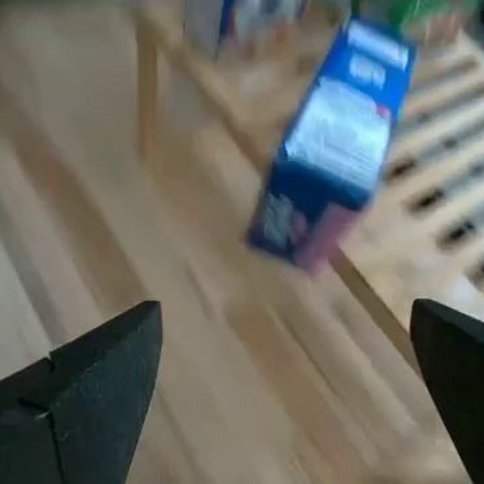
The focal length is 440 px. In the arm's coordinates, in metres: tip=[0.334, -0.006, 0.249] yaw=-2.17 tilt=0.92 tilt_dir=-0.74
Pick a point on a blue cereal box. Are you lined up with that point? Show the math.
Blue cereal box: pixel (320, 187)
Where the gripper would land if lowered vertically: (203, 445)
Error right in the picture ≈ 0.023 m
Error up in the picture ≈ 0.068 m
Picture right, in the arm's axes = (cos(yaw), sin(yaw)) = (cos(-2.17), sin(-2.17)) = (-0.564, -0.826)
Picture up, in the arm's axes = (-sin(yaw), cos(yaw)) = (0.826, -0.564)
Move = error right × picture right + error up × picture up = 0.023 × (-0.564, -0.826) + 0.068 × (0.826, -0.564) = (0.043, -0.057) m
Goal = tip + move = (0.334, -0.006) + (0.043, -0.057) = (0.377, -0.063) m
Length of the move = √(0.043² + (-0.057)²) = 0.071 m
Lined up (within 0.02 m)? 0.071 ≥ 0.02, so no
